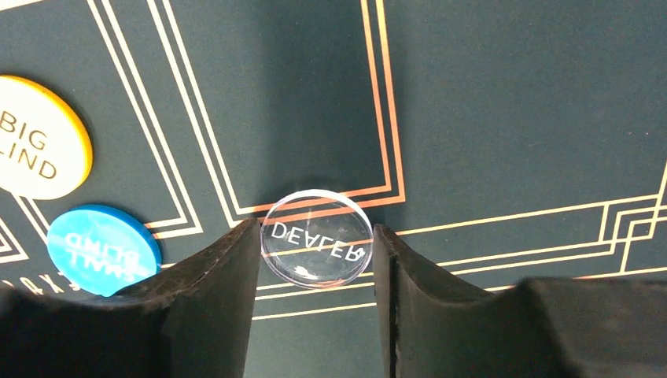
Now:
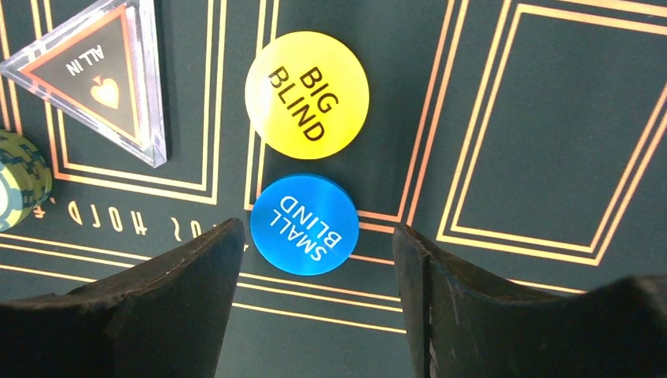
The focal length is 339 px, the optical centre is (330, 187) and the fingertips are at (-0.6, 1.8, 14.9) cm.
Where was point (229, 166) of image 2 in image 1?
[13, 227]
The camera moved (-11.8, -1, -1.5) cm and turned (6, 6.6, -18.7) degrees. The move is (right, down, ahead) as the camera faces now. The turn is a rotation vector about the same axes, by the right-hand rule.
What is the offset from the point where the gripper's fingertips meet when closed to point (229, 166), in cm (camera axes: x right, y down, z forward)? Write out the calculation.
Same point in image 1: (13, 227)
Lens distortion: small
Corrected for the turn = (13, 227) rotated by (-6, -6.6, 18.7) degrees = (-71, 145)
Parallax in x = -71 - 229 = -300 px
Pixels from centre = -71 - 330 = -401 px
Depth = (focal length · move right - pixels from centre · move ahead) / parallax = (339 · (-11.8) - (-401) · (-1.5)) / (-300) = (-4000.2 - 601.5) / (-300) = -4601.7 / (-300) = 15.3 cm
Right of the camera = (x - centre x) · depth / focal length = (229 - 330) · 15.3 / 339 = -4.6 cm
Down from the camera = (y - centre y) · depth / focal length = (166 - 187) · 15.3 / 339 = -0.9 cm
From the fingertips = (right, down, depth) - fingertips = (-4.6, -0.9, 15.3) - (-0.6, 1.8, 14.9) = (-4.0, -2.7, 0.4) cm
Between the fingers? no
